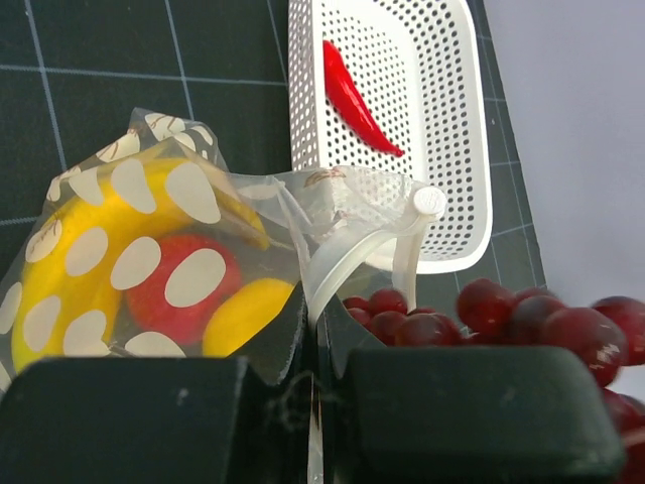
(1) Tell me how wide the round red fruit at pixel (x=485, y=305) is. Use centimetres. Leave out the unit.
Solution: 1.9
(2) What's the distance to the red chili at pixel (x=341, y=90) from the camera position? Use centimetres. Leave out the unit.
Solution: 41.3
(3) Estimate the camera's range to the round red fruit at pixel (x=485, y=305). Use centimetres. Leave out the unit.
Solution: 13.4
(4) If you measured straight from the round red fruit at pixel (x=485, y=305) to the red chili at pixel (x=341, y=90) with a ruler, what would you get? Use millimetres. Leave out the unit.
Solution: 336
